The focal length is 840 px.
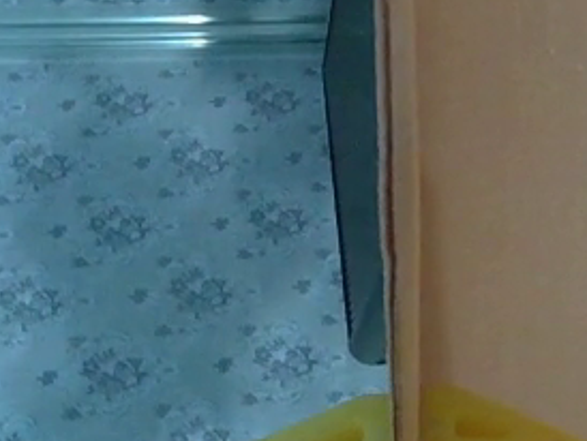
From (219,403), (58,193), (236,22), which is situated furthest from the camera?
(236,22)

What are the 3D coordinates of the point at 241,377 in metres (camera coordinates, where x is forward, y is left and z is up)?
(0.675, 0.039, -0.120)

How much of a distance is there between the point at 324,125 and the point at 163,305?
20.9 centimetres

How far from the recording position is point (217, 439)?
0.659 metres

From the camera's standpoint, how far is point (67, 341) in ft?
2.232

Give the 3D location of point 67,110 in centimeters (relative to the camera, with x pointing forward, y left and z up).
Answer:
(74.9, 19.5, 9.7)

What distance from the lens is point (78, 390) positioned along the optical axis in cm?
66.8

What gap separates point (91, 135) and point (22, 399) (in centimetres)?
22.0

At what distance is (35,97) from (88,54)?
60 mm

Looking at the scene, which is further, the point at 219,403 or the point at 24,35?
the point at 24,35

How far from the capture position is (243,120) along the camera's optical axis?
753 mm

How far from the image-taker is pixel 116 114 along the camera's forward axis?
74.9 centimetres

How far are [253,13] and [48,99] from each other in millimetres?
195

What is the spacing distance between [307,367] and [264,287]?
7.3 centimetres

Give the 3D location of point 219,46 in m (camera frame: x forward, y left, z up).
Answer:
(0.775, 0.068, 0.162)

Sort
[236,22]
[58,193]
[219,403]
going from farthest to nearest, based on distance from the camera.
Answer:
1. [236,22]
2. [58,193]
3. [219,403]

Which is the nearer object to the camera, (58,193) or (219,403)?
(219,403)

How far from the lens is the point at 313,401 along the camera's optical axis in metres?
0.671

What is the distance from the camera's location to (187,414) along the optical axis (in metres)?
0.665

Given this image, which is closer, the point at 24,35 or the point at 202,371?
the point at 202,371

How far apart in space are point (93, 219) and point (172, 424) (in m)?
0.179

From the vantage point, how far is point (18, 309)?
688 mm

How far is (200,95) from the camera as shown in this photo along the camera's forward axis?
760 millimetres
